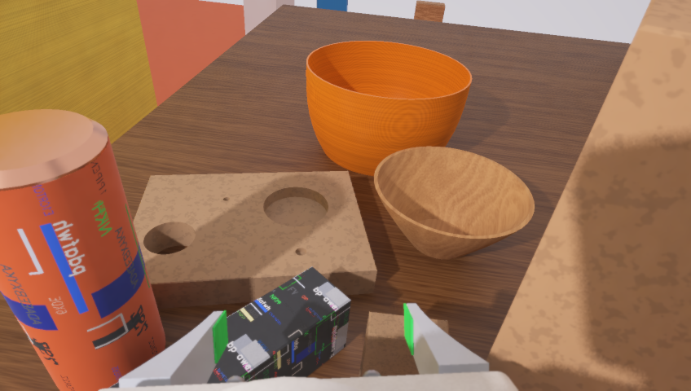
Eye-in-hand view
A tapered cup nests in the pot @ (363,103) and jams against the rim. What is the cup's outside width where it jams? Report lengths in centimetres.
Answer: 14.7
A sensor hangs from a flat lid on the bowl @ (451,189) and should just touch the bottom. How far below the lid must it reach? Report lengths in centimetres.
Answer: 4.7
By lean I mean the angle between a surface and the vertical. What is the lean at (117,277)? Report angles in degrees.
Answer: 0
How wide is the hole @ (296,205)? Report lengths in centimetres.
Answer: 4.7
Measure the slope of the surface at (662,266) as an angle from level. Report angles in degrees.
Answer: 90
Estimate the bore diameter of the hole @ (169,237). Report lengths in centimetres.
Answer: 3.2
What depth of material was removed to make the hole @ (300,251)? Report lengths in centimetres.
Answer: 0.3
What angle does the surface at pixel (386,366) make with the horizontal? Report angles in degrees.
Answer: 90
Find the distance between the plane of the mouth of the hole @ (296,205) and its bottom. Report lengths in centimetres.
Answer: 0.9
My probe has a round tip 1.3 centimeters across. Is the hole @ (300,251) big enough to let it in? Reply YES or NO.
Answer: NO
